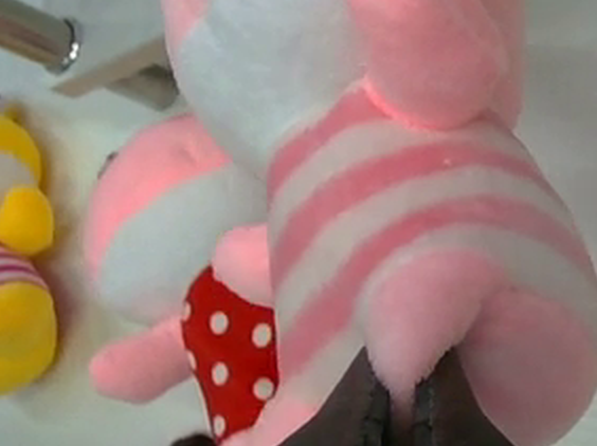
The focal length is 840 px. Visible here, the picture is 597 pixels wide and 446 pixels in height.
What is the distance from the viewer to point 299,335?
0.513 feet

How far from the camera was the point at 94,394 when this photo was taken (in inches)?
19.11

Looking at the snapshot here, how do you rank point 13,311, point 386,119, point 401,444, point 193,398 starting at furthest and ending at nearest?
point 13,311
point 193,398
point 386,119
point 401,444

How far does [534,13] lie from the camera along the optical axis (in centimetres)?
35.1

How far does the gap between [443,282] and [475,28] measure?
54 millimetres

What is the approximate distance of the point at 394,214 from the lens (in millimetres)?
152

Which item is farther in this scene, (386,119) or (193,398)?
(193,398)

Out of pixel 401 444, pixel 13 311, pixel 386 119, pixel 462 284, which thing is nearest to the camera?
pixel 401 444

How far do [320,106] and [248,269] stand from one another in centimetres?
6.0

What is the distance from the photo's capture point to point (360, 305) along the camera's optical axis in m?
0.143

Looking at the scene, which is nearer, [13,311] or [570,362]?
[570,362]

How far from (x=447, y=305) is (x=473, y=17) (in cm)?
5.9

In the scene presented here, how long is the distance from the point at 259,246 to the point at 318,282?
6.7cm

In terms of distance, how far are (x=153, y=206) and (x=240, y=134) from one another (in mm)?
164

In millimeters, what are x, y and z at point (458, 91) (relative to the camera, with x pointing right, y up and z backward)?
(31, 26, -162)

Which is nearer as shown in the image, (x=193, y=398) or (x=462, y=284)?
(x=462, y=284)

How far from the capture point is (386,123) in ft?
0.552

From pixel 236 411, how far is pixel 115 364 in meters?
0.055

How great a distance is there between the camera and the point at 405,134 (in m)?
0.165

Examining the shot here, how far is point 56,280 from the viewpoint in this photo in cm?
52.9

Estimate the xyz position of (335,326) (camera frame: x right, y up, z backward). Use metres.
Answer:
(0.007, -0.018, -0.149)

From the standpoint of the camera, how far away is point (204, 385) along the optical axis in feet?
1.120

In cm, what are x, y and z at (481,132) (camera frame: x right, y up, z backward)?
(3.7, 1.8, -16.5)
